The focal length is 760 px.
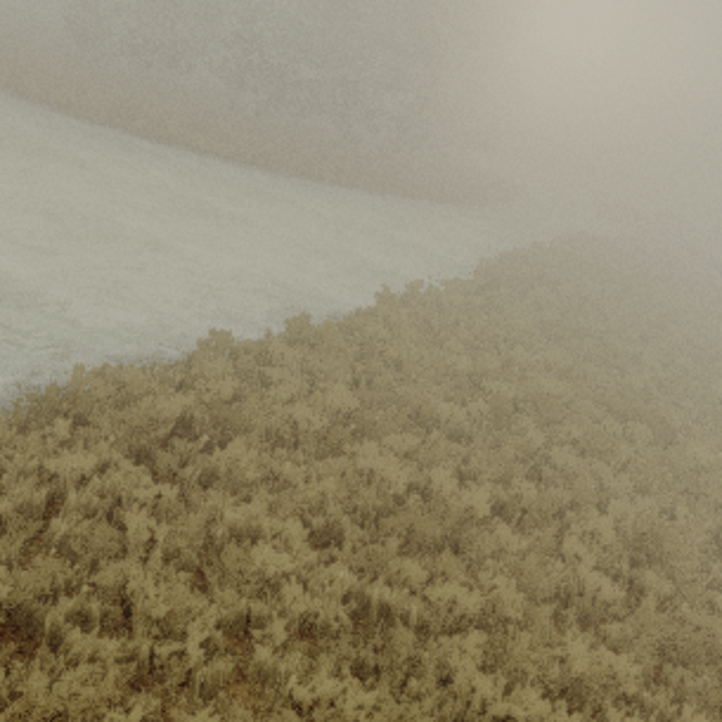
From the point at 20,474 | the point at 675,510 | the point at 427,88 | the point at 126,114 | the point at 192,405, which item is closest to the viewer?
the point at 20,474

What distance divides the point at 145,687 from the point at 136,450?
3.12m

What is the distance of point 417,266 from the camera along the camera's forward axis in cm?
2444

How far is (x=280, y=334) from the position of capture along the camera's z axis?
44.9ft

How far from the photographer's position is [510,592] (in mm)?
8365

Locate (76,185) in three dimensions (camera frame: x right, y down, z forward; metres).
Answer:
(-7.53, -4.89, 21.38)

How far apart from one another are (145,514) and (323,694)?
2.56m

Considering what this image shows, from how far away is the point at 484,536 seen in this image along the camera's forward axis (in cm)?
958

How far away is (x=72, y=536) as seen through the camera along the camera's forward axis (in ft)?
26.0

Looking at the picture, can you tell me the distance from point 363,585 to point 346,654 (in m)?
0.95

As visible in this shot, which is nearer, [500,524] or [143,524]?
[143,524]

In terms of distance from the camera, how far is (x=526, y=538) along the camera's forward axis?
9807mm

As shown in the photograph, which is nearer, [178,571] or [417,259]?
[178,571]

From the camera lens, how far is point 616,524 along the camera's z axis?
10.6 m

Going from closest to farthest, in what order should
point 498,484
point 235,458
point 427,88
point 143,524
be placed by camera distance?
point 143,524
point 235,458
point 498,484
point 427,88

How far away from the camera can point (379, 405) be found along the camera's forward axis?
12311 millimetres

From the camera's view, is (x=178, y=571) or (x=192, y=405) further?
(x=192, y=405)

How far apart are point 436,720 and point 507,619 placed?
72.7 inches

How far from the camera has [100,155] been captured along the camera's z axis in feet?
83.1

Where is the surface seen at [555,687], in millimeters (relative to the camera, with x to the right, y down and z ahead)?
(1911, 3022, 7742)

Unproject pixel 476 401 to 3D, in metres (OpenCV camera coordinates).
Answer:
(2.10, 0.64, 13.54)
